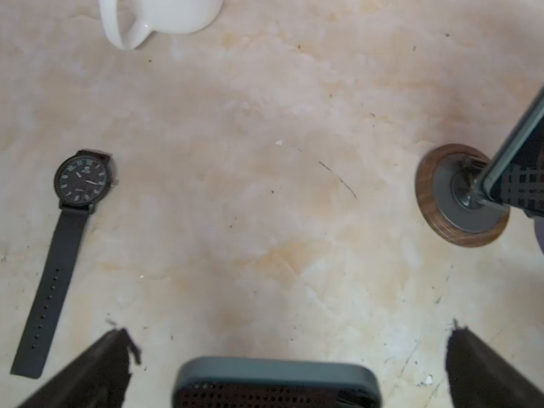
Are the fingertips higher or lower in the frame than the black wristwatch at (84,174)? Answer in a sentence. The fingertips are lower in the frame.
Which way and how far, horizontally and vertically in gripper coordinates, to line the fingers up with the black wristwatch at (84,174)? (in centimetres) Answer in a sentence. To line the gripper up with the black wristwatch at (84,174) in its own frame, it should move 16.1 cm to the left and 4.3 cm down.
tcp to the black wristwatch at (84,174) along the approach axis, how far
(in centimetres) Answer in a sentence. Measured along the approach axis, the fingertips are short of the black wristwatch at (84,174) by 17.2 cm.
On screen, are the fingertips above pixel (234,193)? No.
